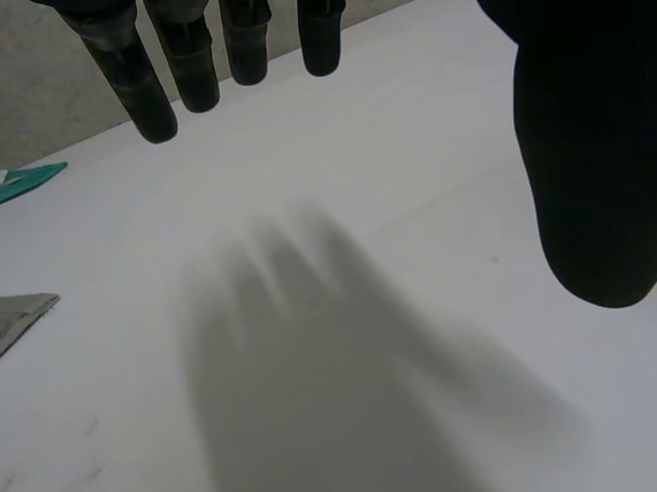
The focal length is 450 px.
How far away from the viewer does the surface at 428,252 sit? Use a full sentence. The camera is separated from the surface at 428,252 by 20.4 centimetres.
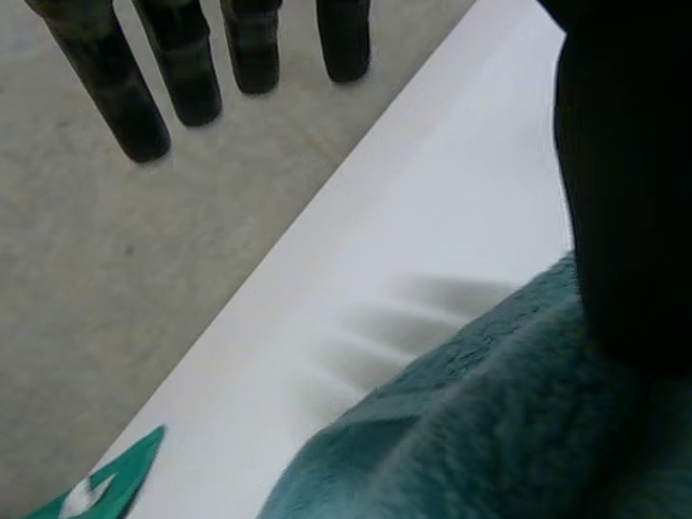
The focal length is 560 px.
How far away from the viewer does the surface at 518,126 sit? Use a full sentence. The camera is separated from the surface at 518,126 by 31.3 centimetres.
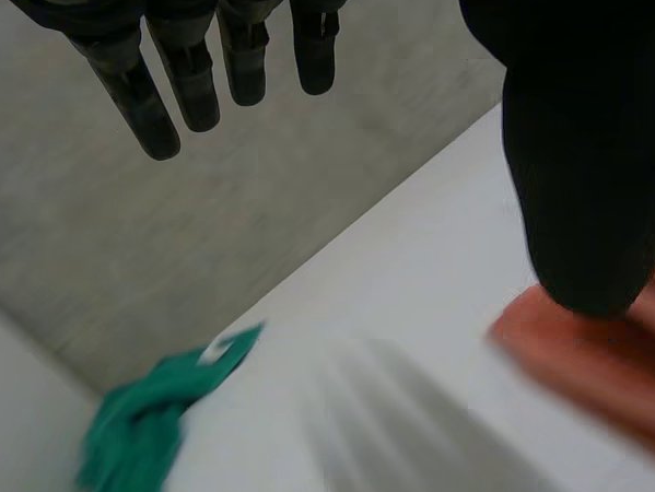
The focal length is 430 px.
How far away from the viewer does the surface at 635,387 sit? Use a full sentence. The camera is separated from the surface at 635,387 by 19.9 centimetres.
